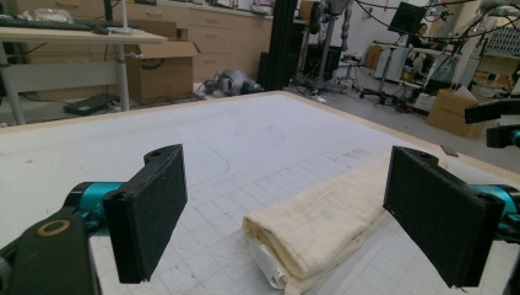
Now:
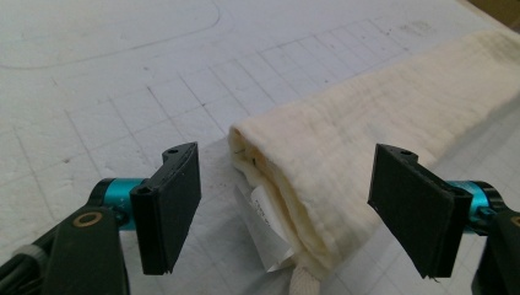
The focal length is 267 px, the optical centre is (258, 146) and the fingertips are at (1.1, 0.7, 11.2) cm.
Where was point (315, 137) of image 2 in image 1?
[290, 219]
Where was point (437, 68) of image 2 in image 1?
[365, 174]
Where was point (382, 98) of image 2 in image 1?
[330, 196]
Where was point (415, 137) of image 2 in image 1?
[353, 213]
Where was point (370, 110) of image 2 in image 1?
[323, 202]
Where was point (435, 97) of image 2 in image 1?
[364, 191]
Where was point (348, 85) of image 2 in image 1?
[308, 191]
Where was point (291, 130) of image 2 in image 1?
[275, 216]
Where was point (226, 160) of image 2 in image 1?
[242, 239]
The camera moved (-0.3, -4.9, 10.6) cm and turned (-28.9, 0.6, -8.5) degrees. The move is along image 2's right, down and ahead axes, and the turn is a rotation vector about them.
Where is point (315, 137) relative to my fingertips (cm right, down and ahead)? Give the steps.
In image 1: (290, 219)
Lens distortion: small
Corrected for the turn = (290, 219) rotated by (28.9, -0.6, 8.5) degrees = (286, 86)
Parallax in y = 86 − 137 = -51 px
Pixels from centre = 86 − 146 = -60 px
Depth = (focal length × move down − pixels from centre × move ahead) / parallax = (267 × (-4.9) − (-60) × 10.6) / (-51) = (-1308.3 − (-636)) / (-51) = -672.3 / (-51) = 13.2 cm
Right of the camera = (x − centre x) × depth / focal length = (315 − 258) × 13.2 / 267 = 2.8 cm
Down from the camera = (y − centre y) × depth / focal length = (137 − 146) × 13.2 / 267 = -0.4 cm
From the fingertips = (right, down, depth) − fingertips = (2.8, -0.4, 13.2) − (1.1, 0.7, 11.2) = (1.7, -1.1, 2.0) cm
Would closing now pinch that exact spot? no
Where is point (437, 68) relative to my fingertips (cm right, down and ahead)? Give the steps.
In image 1: (365, 174)
Lens distortion: small
Corrected for the turn = (365, 174) rotated by (28.9, -0.6, 8.5) degrees = (373, 51)
Parallax in x = 373 − 437 = -64 px
Pixels from centre = 373 − 258 = 115 px
Depth = (focal length × move right − pixels from centre × move ahead) / parallax = (267 × (-0.3) − 115 × 10.6) / (-64) = (-80.1 − 1219) / (-64) = -1299.1 / (-64) = 20.3 cm
Right of the camera ≈ 13.8 cm
Down from the camera ≈ -6.0 cm
From the fingertips = (right, down, depth) − fingertips = (13.8, -6.0, 20.3) − (1.1, 0.7, 11.2) = (12.7, -6.7, 9.1) cm
Would closing now pinch that exact spot? no
